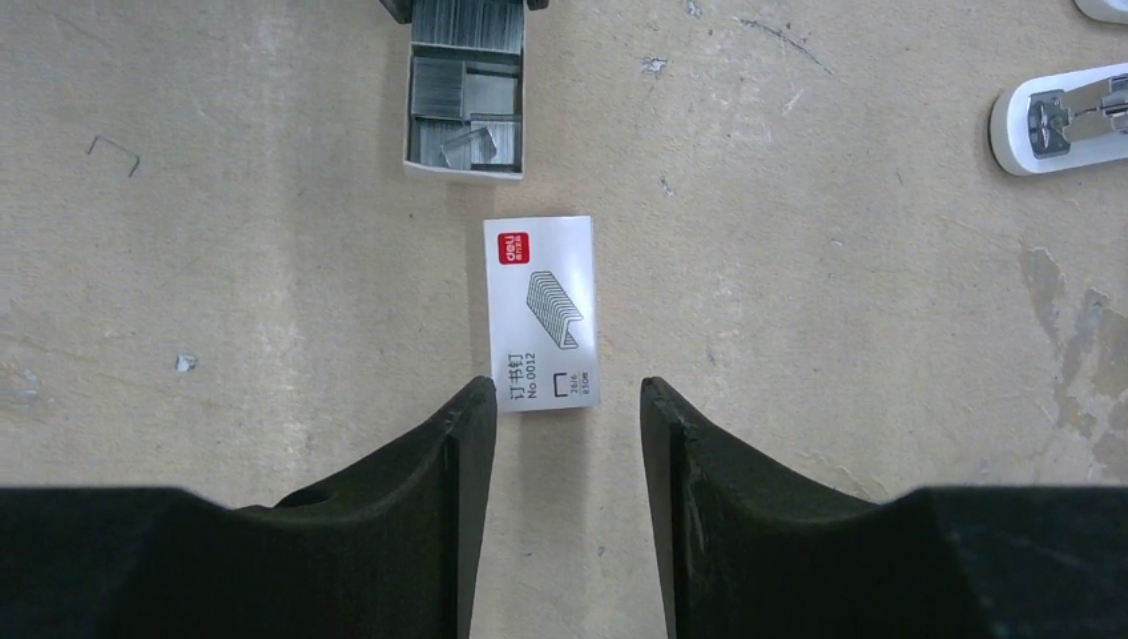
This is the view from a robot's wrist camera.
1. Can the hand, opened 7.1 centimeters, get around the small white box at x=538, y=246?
Yes
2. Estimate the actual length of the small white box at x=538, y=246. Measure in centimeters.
I make the small white box at x=538, y=246 about 5.3 centimeters.
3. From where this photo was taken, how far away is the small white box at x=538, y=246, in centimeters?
It's about 15.9 centimeters away.
